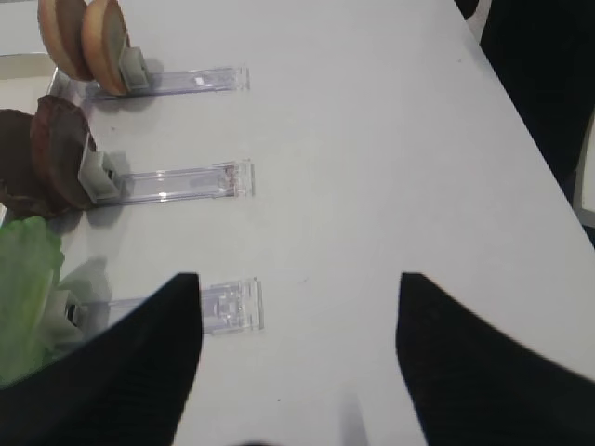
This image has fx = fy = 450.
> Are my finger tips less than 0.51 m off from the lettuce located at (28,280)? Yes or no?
yes
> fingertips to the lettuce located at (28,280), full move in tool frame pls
left by 0.172 m, down by 0.082 m, forward by 0.152 m
